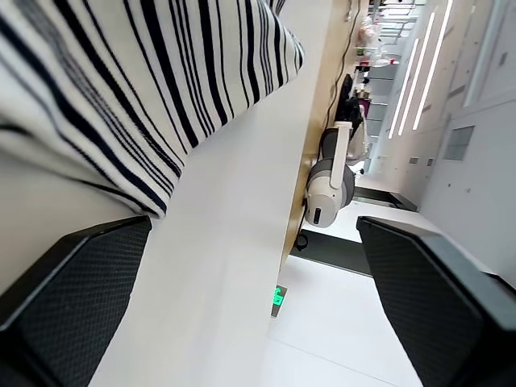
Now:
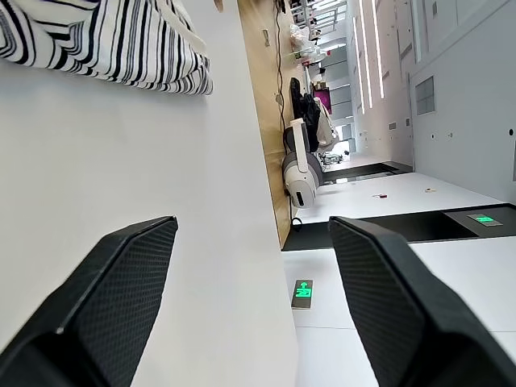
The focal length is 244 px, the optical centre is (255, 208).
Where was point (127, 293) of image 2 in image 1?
on the gripper
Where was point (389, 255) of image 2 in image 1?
on the gripper
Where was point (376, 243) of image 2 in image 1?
on the gripper
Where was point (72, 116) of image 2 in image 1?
out of view
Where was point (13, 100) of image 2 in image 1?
out of view
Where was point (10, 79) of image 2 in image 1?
out of view
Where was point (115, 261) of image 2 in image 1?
on the gripper
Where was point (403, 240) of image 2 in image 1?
on the gripper
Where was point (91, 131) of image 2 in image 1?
out of view
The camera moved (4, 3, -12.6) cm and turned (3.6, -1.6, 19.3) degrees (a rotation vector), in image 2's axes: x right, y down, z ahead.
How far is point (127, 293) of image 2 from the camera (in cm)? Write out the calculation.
Match in image 1: it moves with the camera, so can't triangulate
Estimated depth: about 6.7 cm
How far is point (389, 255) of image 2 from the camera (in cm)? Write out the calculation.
Match in image 1: it moves with the camera, so can't triangulate
Estimated depth: about 6.3 cm
